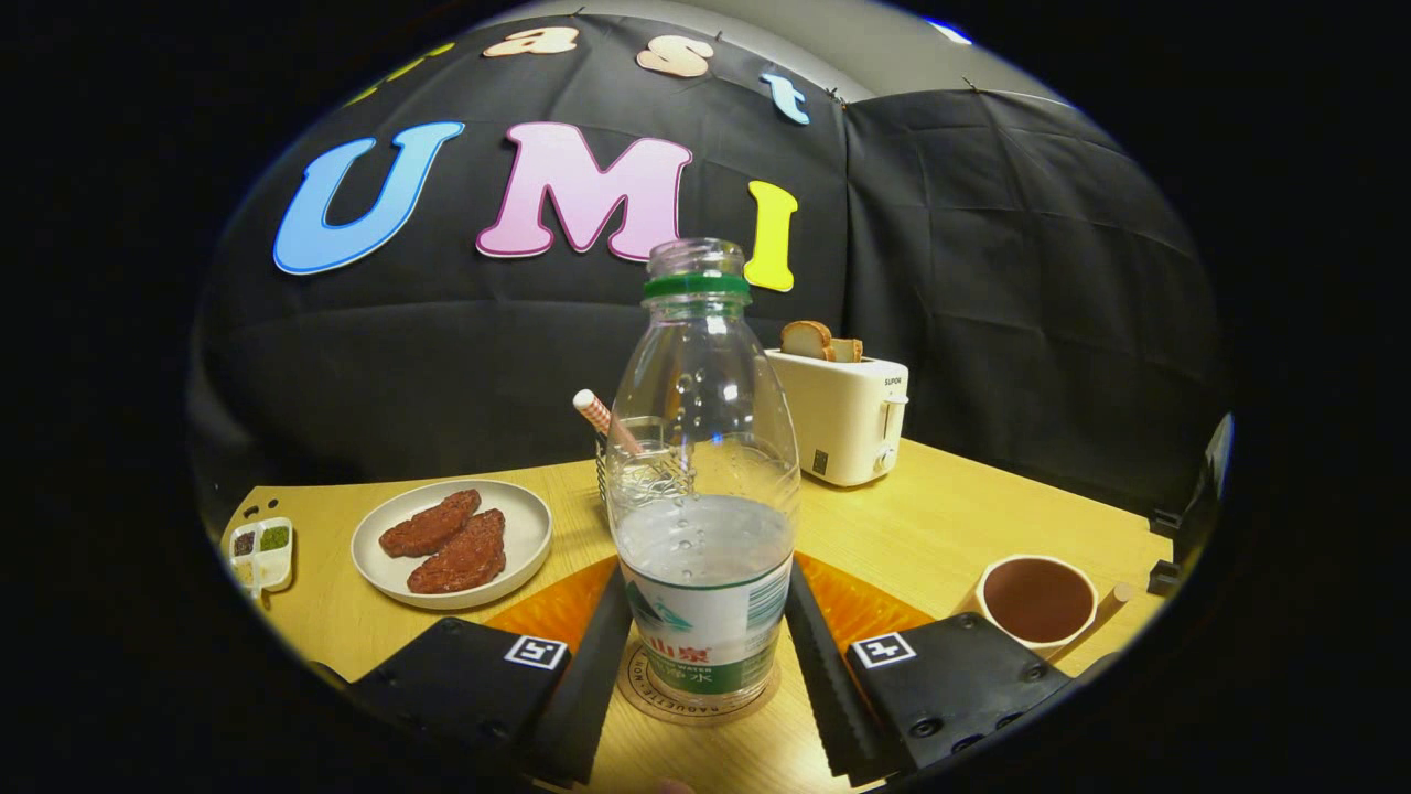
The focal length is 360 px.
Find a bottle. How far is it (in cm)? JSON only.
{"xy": [702, 453], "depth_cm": 9.1}
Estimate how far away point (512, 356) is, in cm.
43.4
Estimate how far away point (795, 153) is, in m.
0.726
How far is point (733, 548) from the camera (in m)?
0.092
